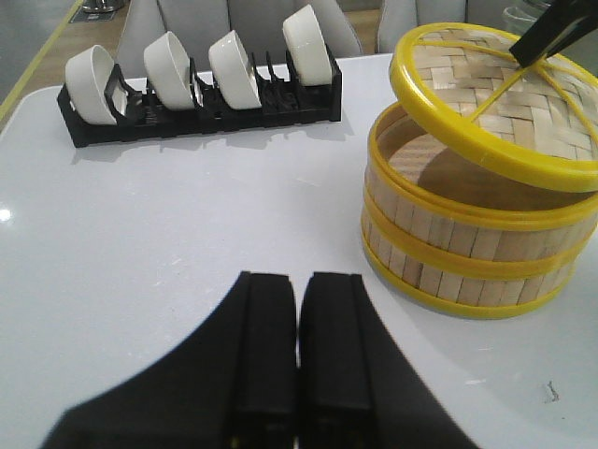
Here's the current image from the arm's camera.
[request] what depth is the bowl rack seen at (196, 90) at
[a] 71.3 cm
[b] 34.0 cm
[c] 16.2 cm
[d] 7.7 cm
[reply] a
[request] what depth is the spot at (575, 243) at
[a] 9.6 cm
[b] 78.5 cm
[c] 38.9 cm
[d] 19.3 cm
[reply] c
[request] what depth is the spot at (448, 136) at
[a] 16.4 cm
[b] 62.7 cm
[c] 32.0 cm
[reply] c
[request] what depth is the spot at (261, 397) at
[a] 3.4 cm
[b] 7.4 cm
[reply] b
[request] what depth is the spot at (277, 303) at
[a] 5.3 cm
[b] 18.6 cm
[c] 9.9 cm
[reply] c
